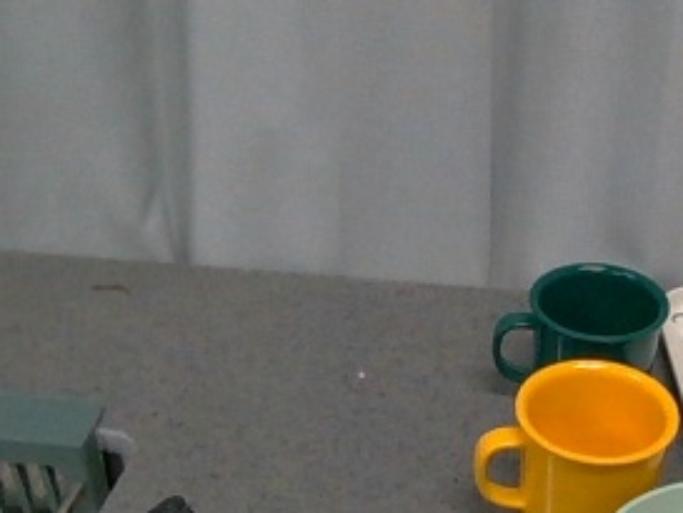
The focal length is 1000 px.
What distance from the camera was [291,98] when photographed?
0.649 m

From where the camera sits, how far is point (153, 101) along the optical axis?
69.0cm

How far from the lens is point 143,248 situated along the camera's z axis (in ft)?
2.422

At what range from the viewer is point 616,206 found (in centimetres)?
64.2

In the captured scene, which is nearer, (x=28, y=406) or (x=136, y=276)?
(x=28, y=406)

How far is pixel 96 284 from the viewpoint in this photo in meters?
0.718

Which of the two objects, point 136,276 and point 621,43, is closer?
point 621,43

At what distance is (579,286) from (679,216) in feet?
0.371

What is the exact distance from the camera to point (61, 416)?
574mm

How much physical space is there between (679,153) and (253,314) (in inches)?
11.58

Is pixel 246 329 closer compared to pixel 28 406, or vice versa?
pixel 28 406

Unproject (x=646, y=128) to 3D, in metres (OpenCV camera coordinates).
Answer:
(0.190, -0.080, 0.611)

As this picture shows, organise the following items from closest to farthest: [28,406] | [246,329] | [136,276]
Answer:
[28,406] → [246,329] → [136,276]

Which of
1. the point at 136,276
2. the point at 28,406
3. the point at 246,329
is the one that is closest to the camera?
the point at 28,406

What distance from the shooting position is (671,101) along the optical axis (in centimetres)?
59.5

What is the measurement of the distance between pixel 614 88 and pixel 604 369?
0.677 feet

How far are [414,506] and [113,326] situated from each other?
25.9 cm

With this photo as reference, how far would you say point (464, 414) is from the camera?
56.6 cm

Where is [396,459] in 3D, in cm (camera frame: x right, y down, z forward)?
(3.0, 10.9, 53.5)

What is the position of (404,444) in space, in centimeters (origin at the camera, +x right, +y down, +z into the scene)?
(3.4, 10.3, 54.6)

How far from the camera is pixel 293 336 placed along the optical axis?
651mm

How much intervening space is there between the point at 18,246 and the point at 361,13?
0.308 metres

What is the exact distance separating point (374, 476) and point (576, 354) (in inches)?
4.90
